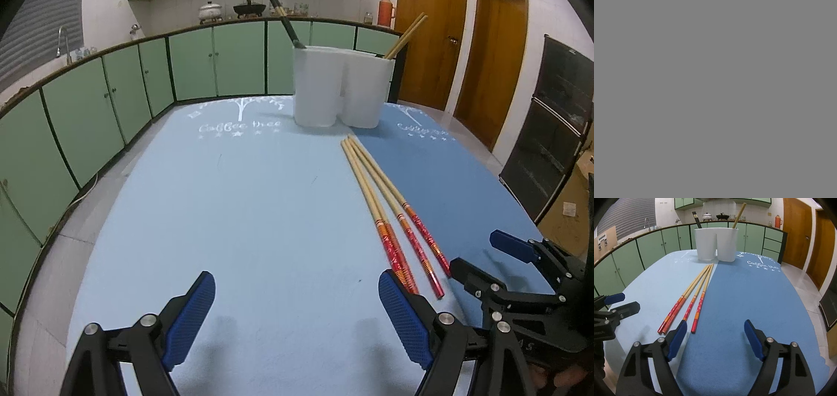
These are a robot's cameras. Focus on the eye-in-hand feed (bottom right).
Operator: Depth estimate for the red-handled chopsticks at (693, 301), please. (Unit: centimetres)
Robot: 17.0 cm
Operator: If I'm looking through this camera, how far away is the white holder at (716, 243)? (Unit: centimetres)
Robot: 28.6 cm
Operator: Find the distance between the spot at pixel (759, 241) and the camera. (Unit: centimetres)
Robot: 144.1 cm
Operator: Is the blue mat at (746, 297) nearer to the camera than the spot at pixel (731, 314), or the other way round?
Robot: The spot at pixel (731, 314)
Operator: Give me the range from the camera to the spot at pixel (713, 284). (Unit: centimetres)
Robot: 21.3 cm
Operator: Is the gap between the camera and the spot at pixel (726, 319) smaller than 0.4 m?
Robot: Yes
